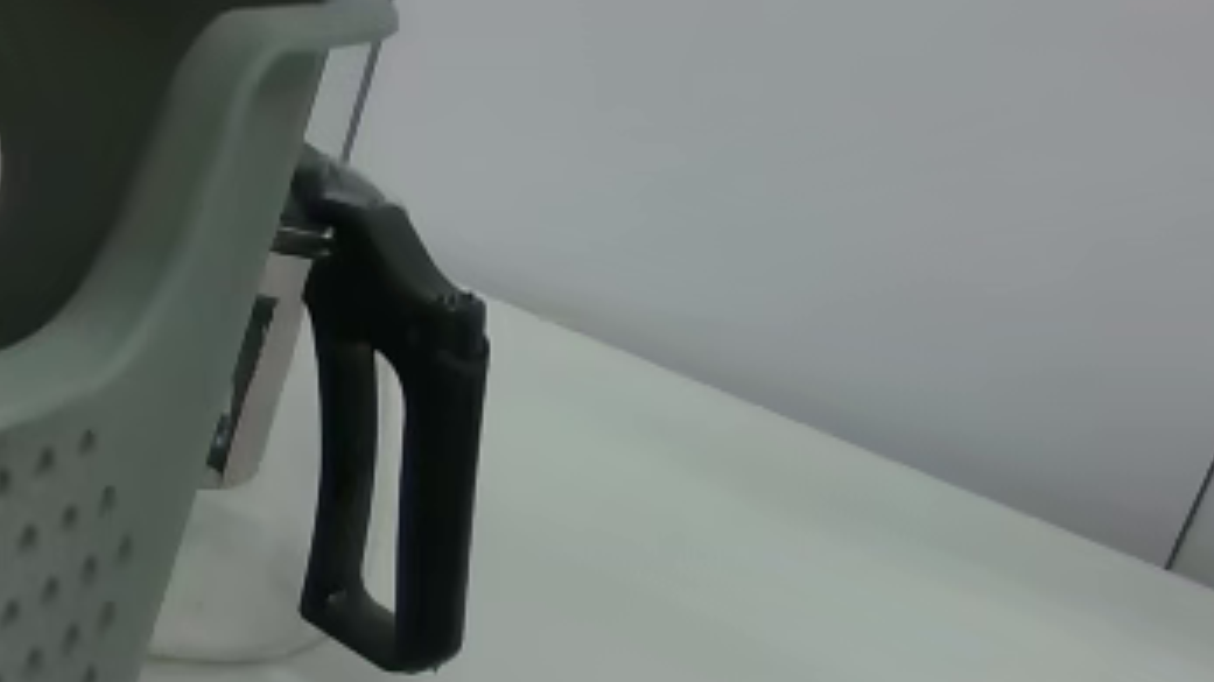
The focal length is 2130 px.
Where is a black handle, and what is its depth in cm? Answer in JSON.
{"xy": [379, 299], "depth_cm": 48.3}
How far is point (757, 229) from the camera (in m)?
0.875
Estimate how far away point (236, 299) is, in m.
0.280
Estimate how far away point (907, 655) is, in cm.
67.7
